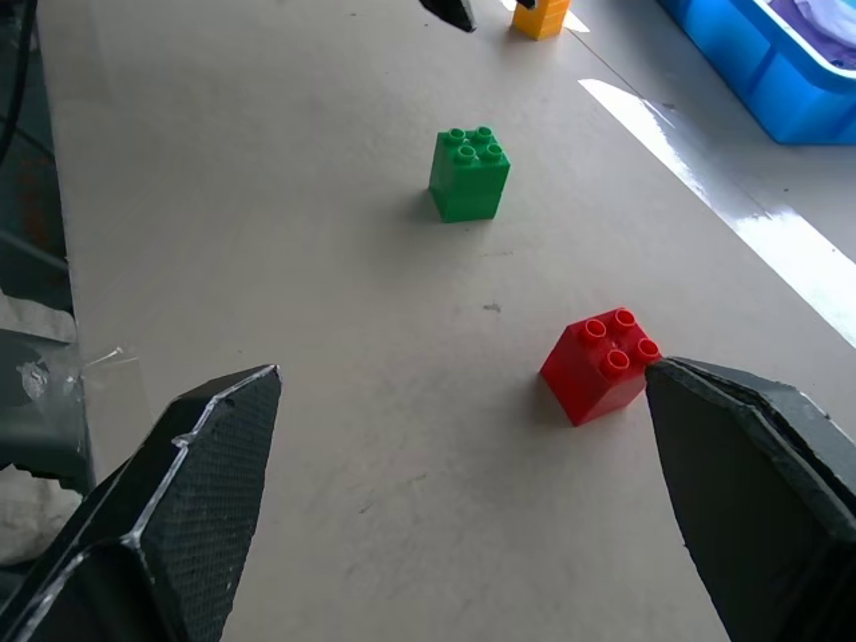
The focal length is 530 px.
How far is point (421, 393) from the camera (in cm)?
22.3
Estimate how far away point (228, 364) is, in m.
0.220
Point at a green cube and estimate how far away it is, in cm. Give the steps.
Pixel: (471, 166)
Endpoints: (467, 132), (472, 220)
Size in pixels = sqrt((472 - 467)^2 + (220 - 132)^2) = 88 px
Real size: about 4.6 cm
Distance from the camera = focal length * real size / size in pixels = 530 * 4.6 / 88 = 27.7 cm
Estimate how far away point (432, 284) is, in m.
0.260
